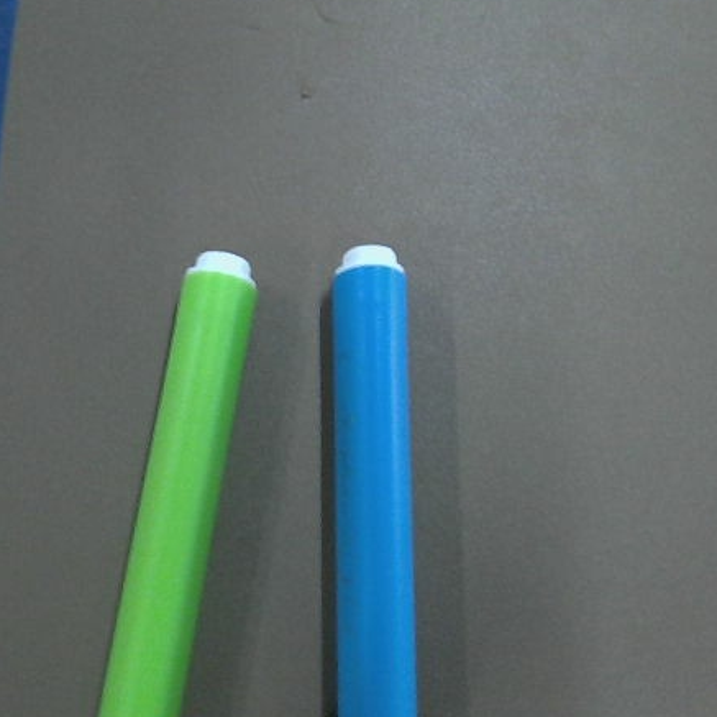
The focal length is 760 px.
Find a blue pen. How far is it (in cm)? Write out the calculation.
Location: (371, 386)
Endpoints: (337, 505), (411, 504)
Size in the image = √((411 − 337)² + (505 − 504)²) = 74 px
Actual size ≈ 1.4 cm
Distance = focal length × actual size ÷ size in the image = 760 × 1.4 ÷ 74 = 14.4 cm
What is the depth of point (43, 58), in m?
0.175
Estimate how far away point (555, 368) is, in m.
0.167
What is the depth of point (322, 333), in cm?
16.7
